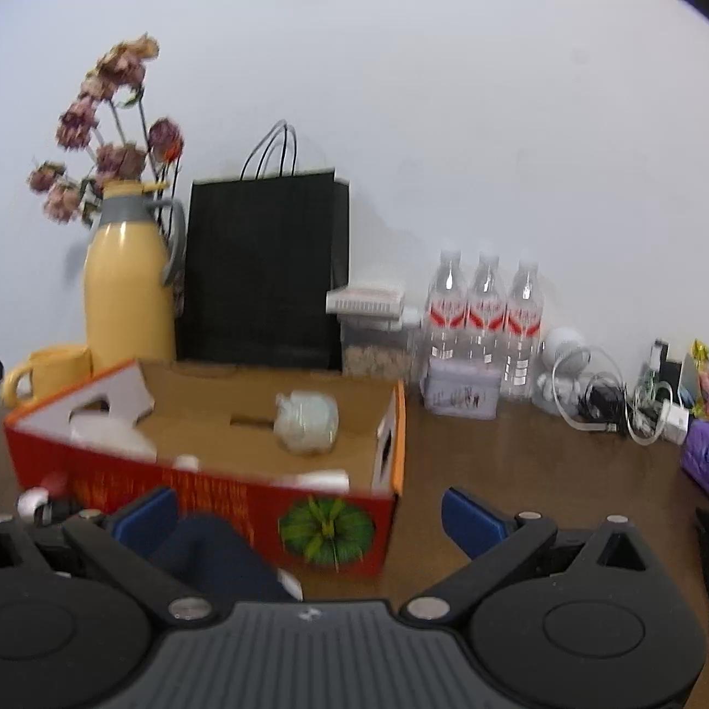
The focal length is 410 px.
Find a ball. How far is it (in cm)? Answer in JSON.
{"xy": [307, 420], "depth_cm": 38.5}
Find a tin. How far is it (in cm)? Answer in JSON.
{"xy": [460, 392], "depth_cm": 52.7}
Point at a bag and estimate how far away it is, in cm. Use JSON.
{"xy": [108, 430], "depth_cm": 33.3}
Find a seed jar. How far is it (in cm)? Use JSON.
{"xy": [376, 354], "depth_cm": 55.3}
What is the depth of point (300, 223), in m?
0.54
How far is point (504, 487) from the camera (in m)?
0.35
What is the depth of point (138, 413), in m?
0.47
